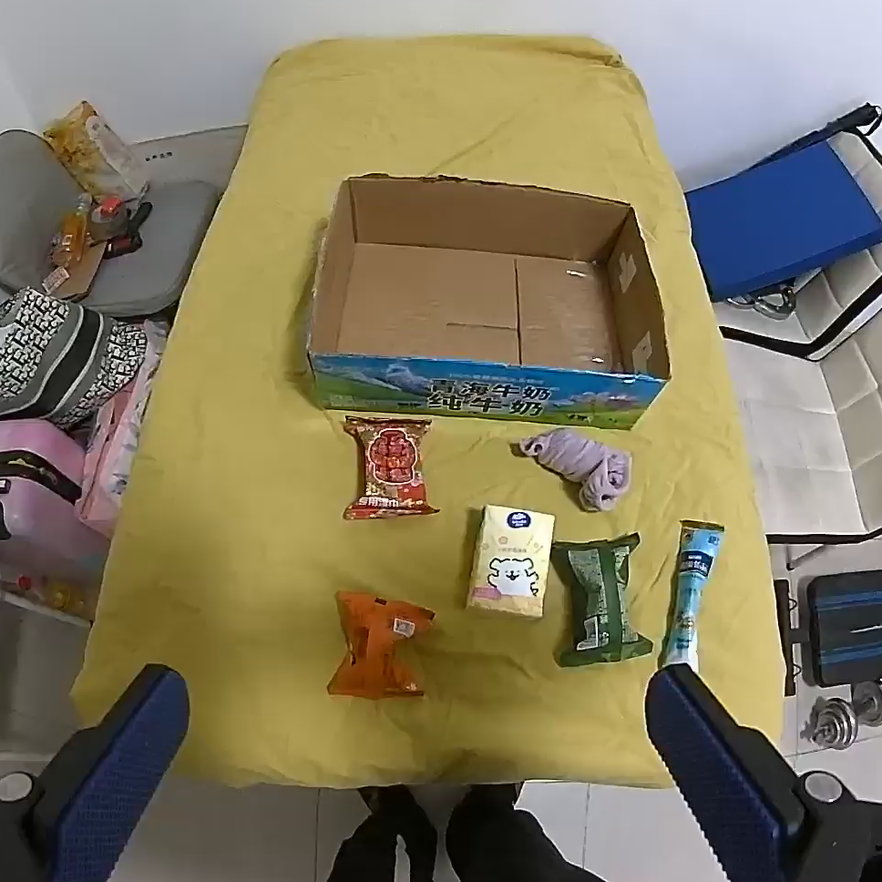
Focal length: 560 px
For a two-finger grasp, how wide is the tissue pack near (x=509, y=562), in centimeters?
6.5 cm.
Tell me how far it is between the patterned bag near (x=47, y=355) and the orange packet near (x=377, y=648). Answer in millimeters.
833 mm.
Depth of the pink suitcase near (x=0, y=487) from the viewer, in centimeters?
77.8 cm.
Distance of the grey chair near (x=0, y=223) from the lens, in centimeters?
84.1 cm.
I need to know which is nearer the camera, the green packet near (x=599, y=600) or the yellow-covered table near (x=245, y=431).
The green packet.
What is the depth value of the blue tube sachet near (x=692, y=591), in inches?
18.4 in.
